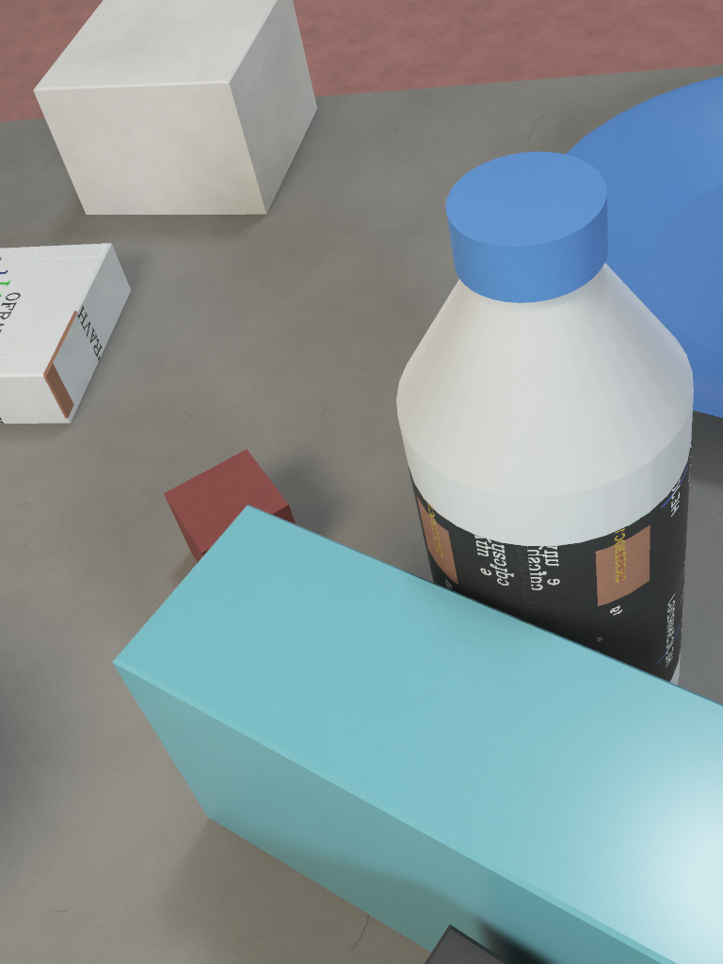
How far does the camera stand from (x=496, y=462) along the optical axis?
229 millimetres

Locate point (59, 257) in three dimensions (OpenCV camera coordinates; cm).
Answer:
(-12.5, -9.3, 47.1)

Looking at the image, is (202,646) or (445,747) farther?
(202,646)

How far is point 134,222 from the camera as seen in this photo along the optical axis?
527mm

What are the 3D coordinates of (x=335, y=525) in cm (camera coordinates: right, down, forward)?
(-0.9, 1.5, 38.2)

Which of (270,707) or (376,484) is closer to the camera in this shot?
(270,707)

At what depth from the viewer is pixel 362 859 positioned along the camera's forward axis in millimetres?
257

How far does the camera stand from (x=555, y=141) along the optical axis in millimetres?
510

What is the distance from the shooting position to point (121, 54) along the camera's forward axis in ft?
1.630

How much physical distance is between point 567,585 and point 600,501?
0.088 ft

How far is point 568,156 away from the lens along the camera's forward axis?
0.220m

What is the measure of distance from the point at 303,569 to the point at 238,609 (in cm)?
1.8

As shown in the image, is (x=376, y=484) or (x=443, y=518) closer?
(x=443, y=518)

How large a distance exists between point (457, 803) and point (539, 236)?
109mm

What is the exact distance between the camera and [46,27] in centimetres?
262.8

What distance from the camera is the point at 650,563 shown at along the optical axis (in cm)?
25.5

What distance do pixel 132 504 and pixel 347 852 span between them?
7.18 inches

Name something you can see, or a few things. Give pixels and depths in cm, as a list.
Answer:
- box (180, 105): 47.8 cm
